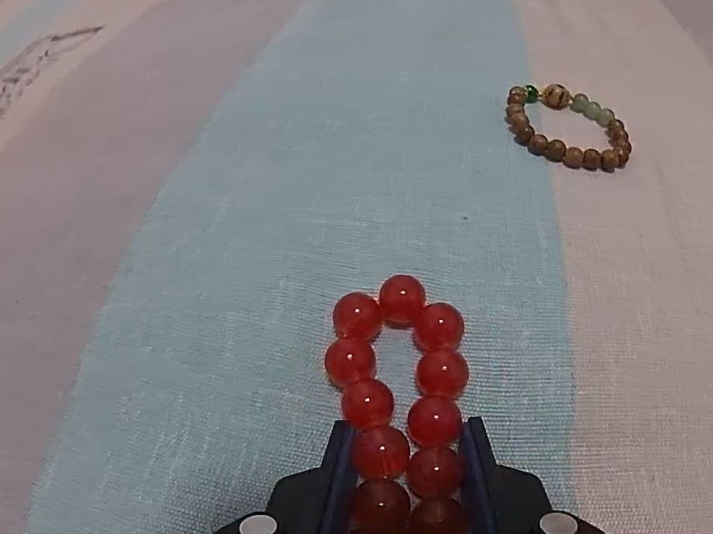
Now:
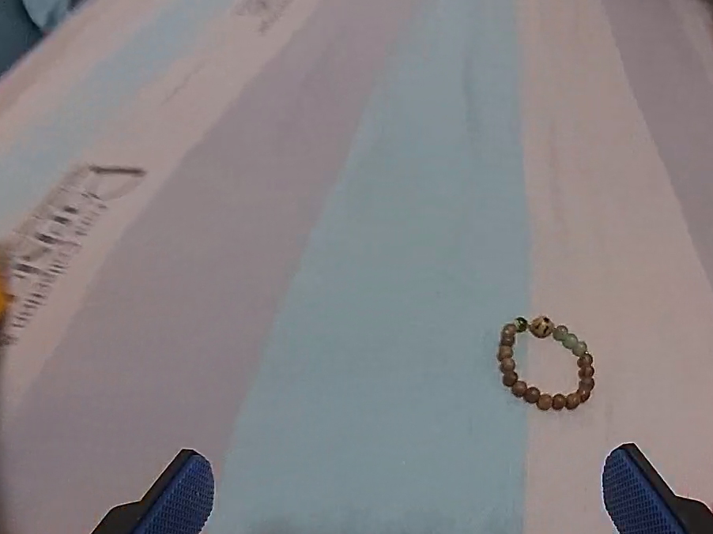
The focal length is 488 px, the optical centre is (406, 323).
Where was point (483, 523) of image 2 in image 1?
[508, 287]
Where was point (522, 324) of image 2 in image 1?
[531, 92]
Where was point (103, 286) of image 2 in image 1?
[40, 112]
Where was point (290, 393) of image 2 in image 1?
[233, 156]
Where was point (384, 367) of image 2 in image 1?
[357, 124]
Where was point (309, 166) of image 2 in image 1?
out of view
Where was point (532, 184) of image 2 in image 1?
[527, 1]
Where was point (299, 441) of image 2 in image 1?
[239, 201]
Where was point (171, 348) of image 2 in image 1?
[99, 142]
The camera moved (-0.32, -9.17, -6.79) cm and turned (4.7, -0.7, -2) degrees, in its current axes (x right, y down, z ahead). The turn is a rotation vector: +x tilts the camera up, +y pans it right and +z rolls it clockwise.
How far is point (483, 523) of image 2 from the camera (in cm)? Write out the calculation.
In image 1: (508, 287)
Lens distortion: too large to triangulate
Estimated depth: about 21.3 cm
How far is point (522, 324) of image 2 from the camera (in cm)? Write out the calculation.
In image 1: (531, 92)
Lens distortion: too large to triangulate
Estimated depth: about 28.2 cm
